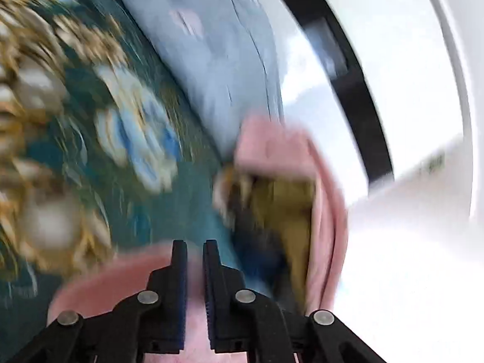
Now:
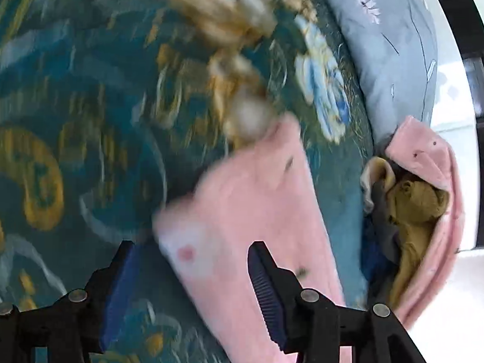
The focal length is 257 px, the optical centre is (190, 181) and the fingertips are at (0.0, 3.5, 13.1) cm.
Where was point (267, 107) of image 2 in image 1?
[68, 203]
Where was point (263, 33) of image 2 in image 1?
[50, 113]
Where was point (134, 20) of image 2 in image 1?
out of view
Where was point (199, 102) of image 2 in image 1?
out of view
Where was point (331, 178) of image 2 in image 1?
[170, 226]
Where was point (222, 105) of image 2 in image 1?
[12, 228]
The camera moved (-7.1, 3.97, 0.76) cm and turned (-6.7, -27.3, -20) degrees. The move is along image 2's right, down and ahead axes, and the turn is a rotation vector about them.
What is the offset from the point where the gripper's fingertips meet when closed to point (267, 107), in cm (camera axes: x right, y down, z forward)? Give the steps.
In image 1: (68, 203)
Lens distortion: too large to triangulate
Depth ≈ 22.6 cm
Right of the camera ≈ 7.2 cm
Down from the camera ≈ -6.9 cm
Offset = (right, down, depth) - fingertips = (7.2, -6.9, 22.6) - (0.0, 3.5, 13.1) = (7.2, -10.4, 9.5) cm
Between the fingers? no
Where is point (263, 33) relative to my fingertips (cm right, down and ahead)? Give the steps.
In image 1: (50, 113)
Lens distortion: too large to triangulate
Depth ≈ 23.8 cm
Right of the camera ≈ 8.0 cm
Down from the camera ≈ -16.1 cm
Offset = (right, down, depth) - fingertips = (8.0, -16.1, 23.8) - (0.0, 3.5, 13.1) = (8.0, -19.6, 10.7) cm
Between the fingers? no
